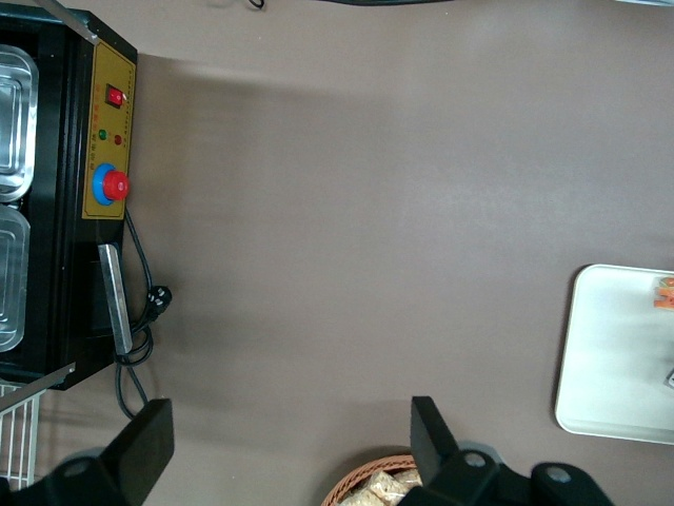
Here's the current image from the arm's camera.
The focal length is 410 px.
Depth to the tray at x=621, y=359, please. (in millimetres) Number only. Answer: 585
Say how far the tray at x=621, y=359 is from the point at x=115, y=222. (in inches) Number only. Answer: 29.2
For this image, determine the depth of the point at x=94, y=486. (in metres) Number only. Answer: 0.088
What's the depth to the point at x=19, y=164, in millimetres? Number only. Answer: 447
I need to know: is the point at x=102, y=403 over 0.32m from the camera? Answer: Yes
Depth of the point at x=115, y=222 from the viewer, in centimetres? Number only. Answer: 55.7
